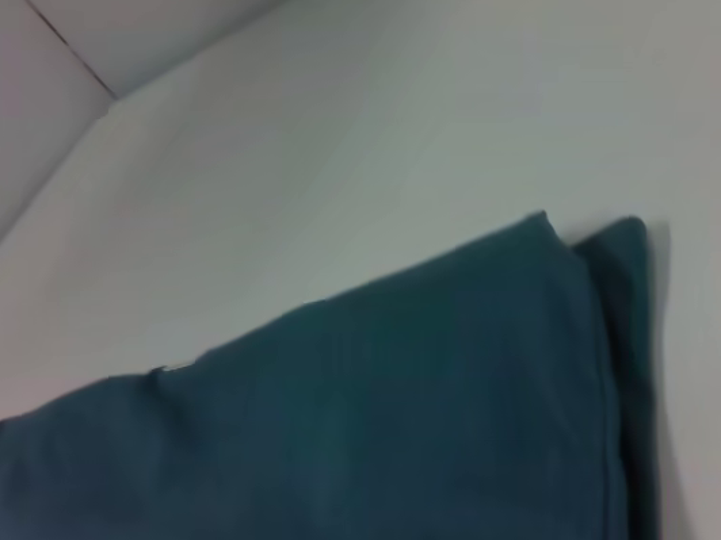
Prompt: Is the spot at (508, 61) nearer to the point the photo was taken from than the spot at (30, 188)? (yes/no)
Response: Yes

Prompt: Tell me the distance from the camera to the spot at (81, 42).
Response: 47.8 inches

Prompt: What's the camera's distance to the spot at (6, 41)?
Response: 45.3 inches

